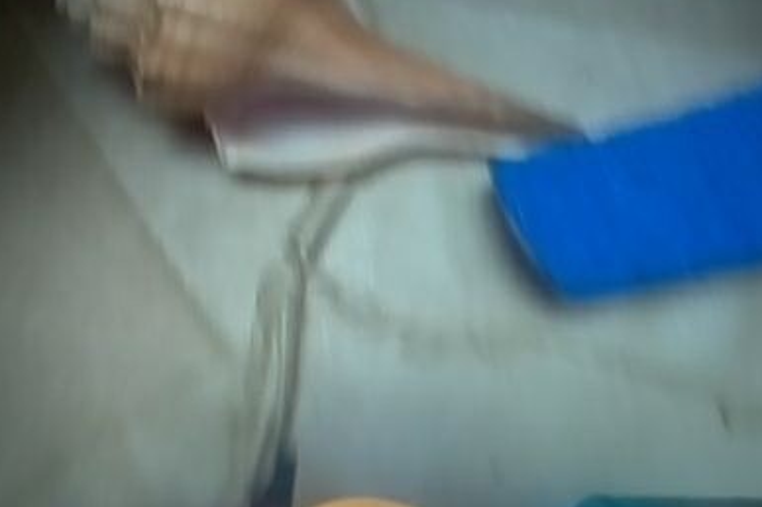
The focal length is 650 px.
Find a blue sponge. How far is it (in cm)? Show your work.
Location: (731, 175)
Opposite edges: (708, 106), (752, 268)
Span in the image = √((752 - 708)² + (268 - 106)²) = 168 px
Real span ≈ 2.5 cm
Depth = focal length × real span / span in the image = 650 × 2.5 / 168 = 9.7 cm
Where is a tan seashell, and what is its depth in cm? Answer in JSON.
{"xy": [283, 56], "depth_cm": 9.8}
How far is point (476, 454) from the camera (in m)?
0.113
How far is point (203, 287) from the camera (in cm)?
11.7
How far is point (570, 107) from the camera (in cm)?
11.3
